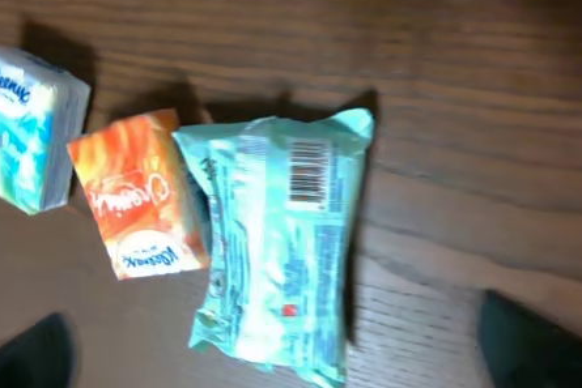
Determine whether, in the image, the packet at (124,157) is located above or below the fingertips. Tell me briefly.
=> In the image, the packet at (124,157) is above the fingertips.
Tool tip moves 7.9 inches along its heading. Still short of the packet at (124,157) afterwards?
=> No.
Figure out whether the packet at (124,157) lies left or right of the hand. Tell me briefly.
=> Left, judging by the image.
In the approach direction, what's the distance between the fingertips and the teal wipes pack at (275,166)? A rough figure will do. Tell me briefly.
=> About 3 inches along the axis.
